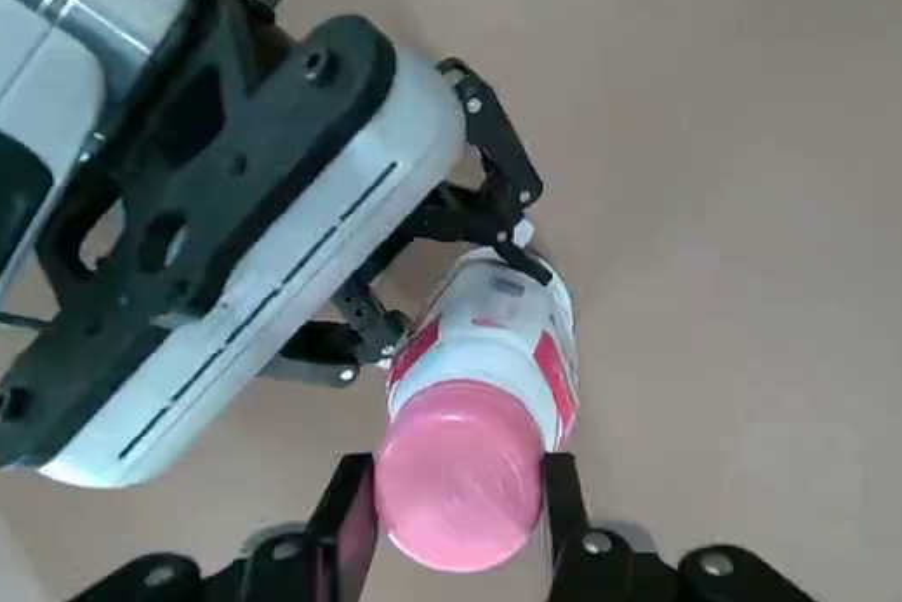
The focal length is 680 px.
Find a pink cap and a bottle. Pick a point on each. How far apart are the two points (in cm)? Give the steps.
Pink cap: at (459, 489), depth ≈ 13.8 cm
Bottle: at (484, 381), depth ≈ 15.4 cm
Offset across the image ≈ 1.9 cm
Depth offset = 15.4 − 13.8 = 1.6 cm
Total distance = √(offset across the image² + depth offset²) = √(1.9² + 1.6²) = 2.5 cm
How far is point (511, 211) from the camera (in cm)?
24.0
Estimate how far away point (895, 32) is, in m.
0.314
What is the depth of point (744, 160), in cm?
32.5
